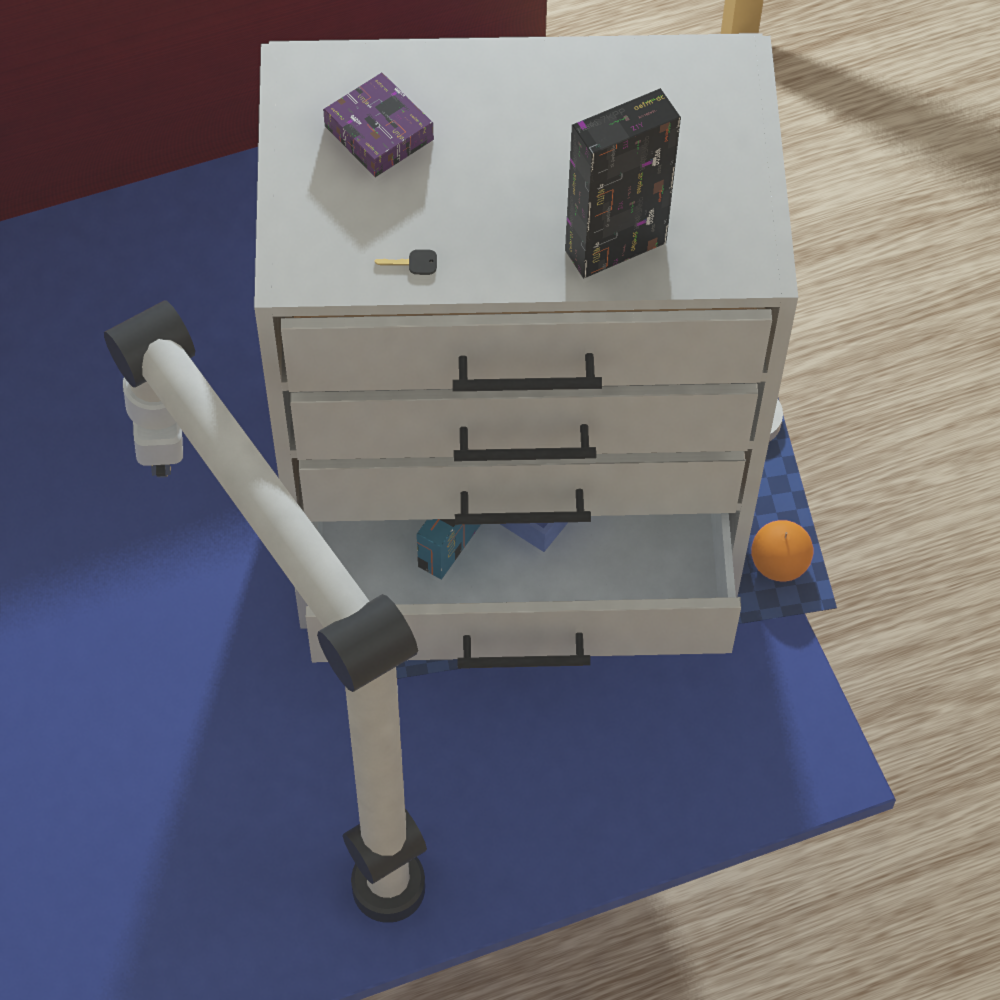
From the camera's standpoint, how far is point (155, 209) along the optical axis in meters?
2.99

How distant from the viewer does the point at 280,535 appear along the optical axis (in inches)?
82.14

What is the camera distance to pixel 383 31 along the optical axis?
294.0cm

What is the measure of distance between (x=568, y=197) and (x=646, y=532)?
0.59 m

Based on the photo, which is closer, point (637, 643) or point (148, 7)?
point (637, 643)

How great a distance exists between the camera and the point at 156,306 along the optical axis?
2.24 metres

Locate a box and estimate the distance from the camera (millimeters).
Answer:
[378,124], 2218 millimeters

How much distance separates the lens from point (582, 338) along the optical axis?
2.19 m

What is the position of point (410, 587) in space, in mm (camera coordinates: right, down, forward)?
(-95, 93, 2572)

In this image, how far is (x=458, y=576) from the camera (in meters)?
2.58

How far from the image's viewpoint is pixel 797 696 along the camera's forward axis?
8.766ft

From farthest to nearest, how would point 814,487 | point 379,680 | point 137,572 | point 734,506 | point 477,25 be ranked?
point 814,487 > point 477,25 > point 137,572 > point 734,506 > point 379,680

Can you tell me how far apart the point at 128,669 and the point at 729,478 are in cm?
72.5

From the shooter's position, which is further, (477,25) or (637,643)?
(477,25)

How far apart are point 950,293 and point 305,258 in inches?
70.36

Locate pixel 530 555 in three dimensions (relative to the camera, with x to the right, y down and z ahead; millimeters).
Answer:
(33, 59, 2592)

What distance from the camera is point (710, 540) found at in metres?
2.60

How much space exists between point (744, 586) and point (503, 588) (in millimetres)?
319
